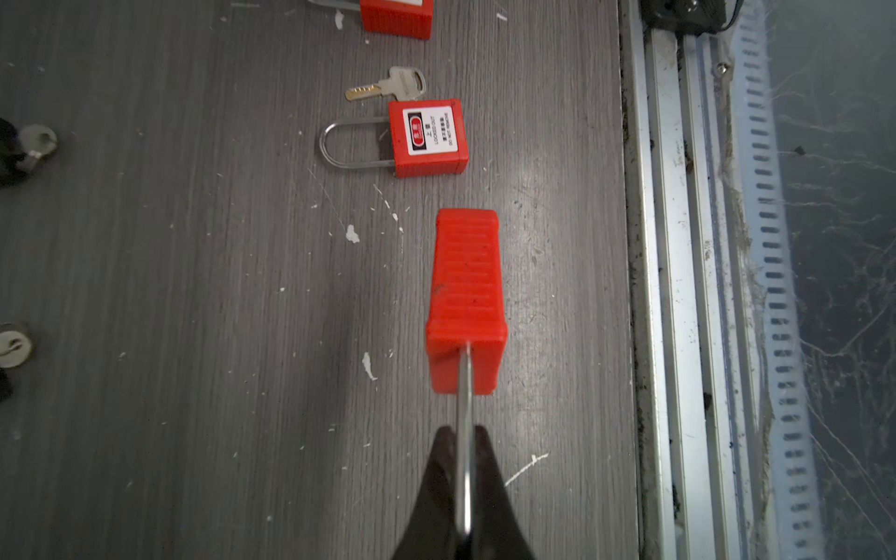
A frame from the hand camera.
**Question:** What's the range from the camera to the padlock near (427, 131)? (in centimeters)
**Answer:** 18.9 centimeters.

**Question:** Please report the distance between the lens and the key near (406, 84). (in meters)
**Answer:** I'd estimate 0.210 meters.

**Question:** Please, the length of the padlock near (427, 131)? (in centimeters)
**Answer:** About 9.3 centimeters.

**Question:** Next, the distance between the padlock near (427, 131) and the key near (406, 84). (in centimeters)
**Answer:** Around 4.6 centimeters, point to point.

